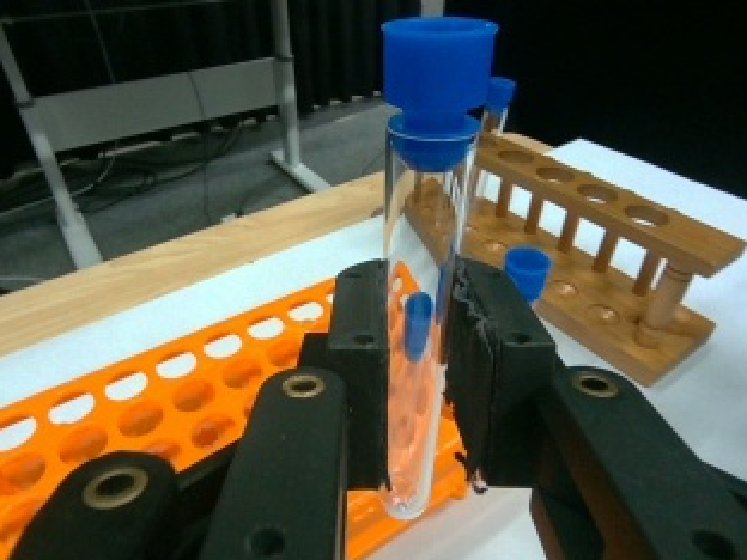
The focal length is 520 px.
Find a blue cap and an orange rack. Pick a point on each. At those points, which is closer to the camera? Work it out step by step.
Blue cap: at (525, 264), depth ≈ 18.5 cm
Orange rack: at (161, 403), depth ≈ 21.8 cm
Compare the depths: 18.5 < 21.8
Closer: blue cap
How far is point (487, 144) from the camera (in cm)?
34.8
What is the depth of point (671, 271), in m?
0.265
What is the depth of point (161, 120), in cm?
158.9
